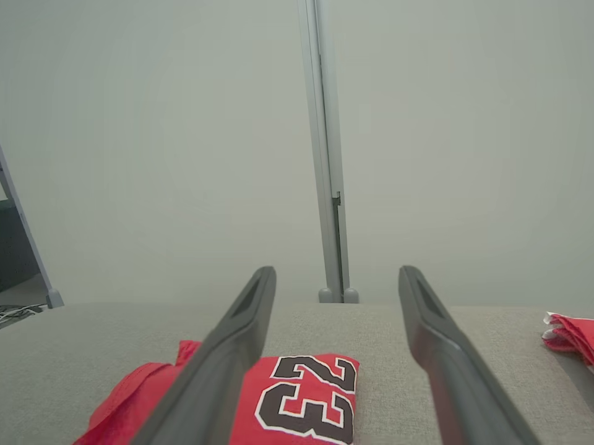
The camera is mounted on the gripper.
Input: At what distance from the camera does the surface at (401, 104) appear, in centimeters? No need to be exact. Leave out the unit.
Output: 66
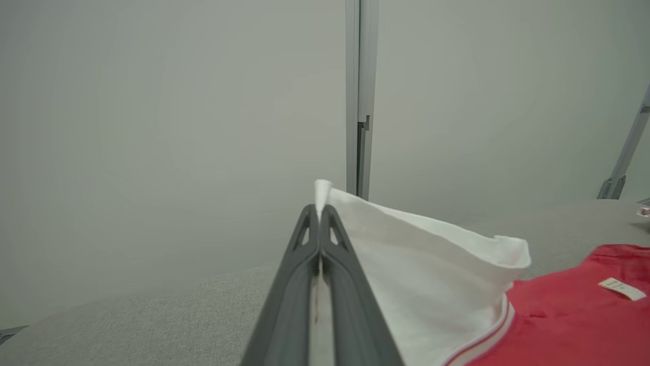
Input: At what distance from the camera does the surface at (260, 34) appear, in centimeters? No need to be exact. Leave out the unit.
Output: 47
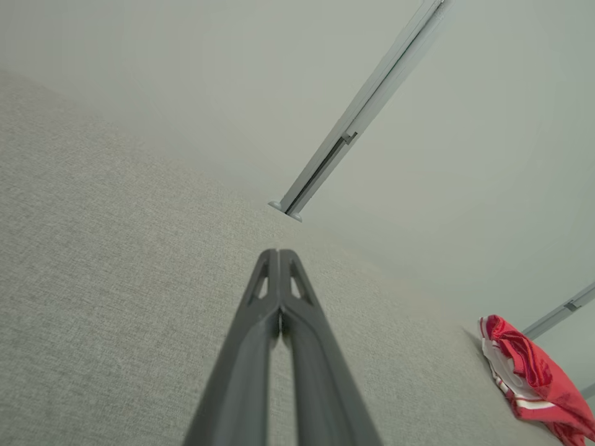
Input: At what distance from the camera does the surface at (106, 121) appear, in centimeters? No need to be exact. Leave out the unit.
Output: 39
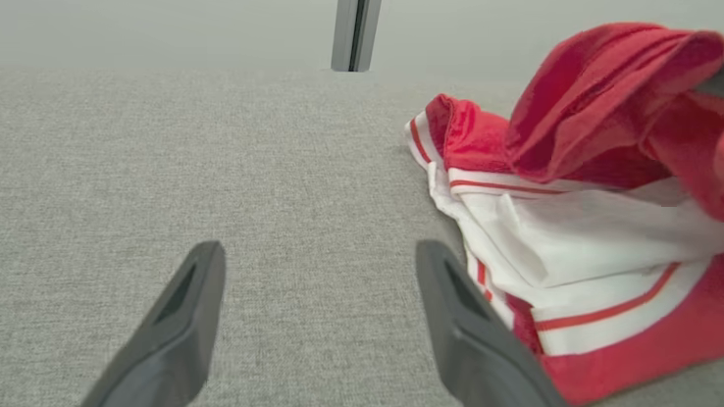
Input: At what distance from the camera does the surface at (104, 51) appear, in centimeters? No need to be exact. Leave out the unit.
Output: 69
